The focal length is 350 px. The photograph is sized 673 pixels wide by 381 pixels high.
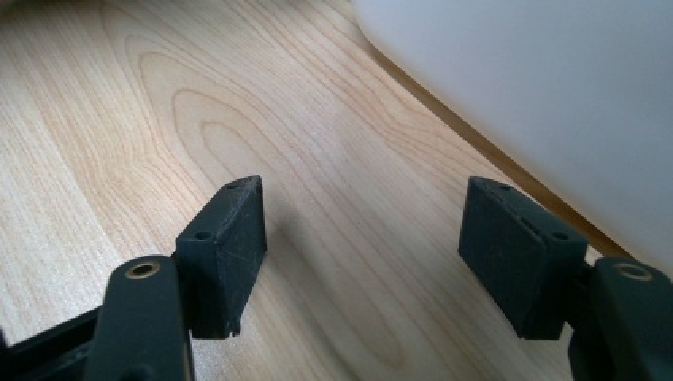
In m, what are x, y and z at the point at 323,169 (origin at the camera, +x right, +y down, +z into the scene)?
(-0.004, -0.007, 0.119)

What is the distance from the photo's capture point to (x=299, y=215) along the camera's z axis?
0.11 m

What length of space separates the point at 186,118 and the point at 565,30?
0.12 meters

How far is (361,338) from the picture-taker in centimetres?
9.3

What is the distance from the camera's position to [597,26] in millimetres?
72

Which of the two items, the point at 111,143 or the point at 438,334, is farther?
the point at 111,143

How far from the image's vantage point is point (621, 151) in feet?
0.27

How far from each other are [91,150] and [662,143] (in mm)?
165

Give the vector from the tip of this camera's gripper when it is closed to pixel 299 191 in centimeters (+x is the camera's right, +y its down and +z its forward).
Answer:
(-2.1, -0.6, 0.3)

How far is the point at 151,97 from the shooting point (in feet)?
0.44

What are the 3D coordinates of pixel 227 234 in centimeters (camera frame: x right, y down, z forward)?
(-2.3, 0.9, 7.2)

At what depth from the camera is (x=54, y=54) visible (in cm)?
14.7

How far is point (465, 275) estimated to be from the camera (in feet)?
0.33

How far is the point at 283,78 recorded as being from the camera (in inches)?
5.52

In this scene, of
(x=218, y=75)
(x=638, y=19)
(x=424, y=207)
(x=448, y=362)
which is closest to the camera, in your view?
(x=638, y=19)

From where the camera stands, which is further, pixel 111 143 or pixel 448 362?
pixel 111 143

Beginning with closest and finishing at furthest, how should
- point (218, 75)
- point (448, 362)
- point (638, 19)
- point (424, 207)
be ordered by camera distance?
point (638, 19) → point (448, 362) → point (424, 207) → point (218, 75)

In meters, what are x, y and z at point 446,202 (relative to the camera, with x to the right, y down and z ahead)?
(0.036, 0.004, 0.113)

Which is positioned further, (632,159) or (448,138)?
(448,138)

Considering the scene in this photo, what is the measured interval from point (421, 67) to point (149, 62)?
0.11m

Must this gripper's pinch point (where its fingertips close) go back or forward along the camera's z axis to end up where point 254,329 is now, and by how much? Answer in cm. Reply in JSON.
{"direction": "back", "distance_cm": 1.8}

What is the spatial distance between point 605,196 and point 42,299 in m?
0.16

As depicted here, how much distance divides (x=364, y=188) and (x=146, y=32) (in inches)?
4.87

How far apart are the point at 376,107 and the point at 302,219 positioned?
0.05 metres

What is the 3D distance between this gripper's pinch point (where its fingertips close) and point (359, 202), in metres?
0.003

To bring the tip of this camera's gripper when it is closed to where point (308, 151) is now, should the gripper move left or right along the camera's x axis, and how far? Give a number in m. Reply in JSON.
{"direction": "left", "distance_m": 0.018}

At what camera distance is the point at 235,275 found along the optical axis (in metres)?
0.08
